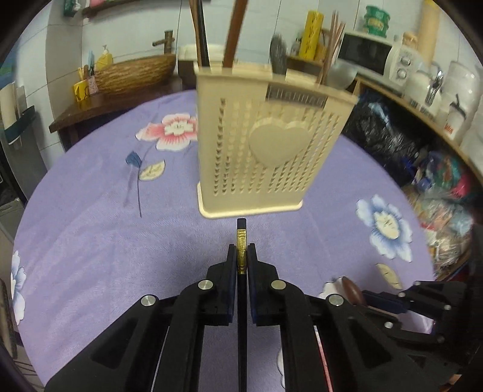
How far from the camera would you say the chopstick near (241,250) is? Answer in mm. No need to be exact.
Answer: 120
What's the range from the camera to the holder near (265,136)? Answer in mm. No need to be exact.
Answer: 141
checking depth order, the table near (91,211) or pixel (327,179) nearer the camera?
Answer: table near (91,211)
